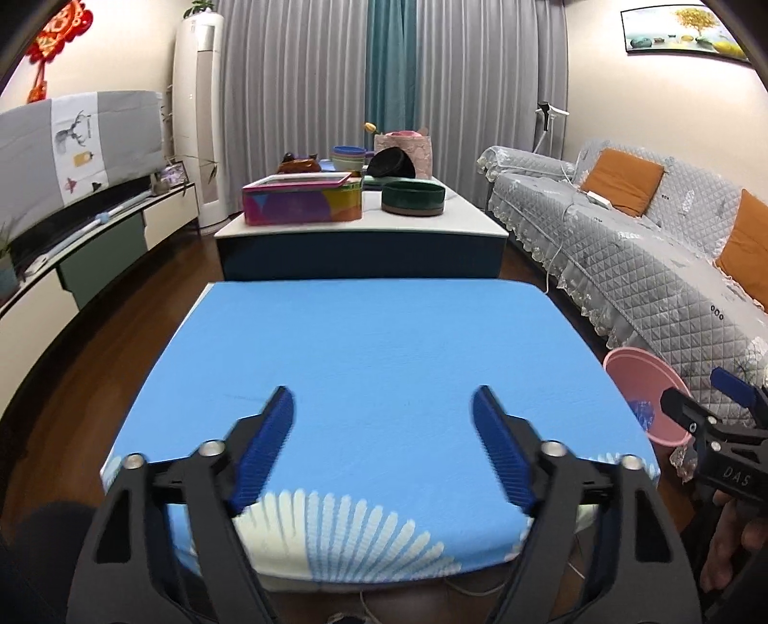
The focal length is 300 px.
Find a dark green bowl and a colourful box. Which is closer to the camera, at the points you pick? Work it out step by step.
Dark green bowl: pixel (412, 198), depth ~ 57.8 cm
Colourful box: pixel (329, 196), depth ~ 51.9 cm
Comparison: 51.9 < 57.8
Closer to the camera: colourful box
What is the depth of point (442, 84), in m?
1.743
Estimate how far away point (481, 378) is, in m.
0.361
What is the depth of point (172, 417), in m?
0.273
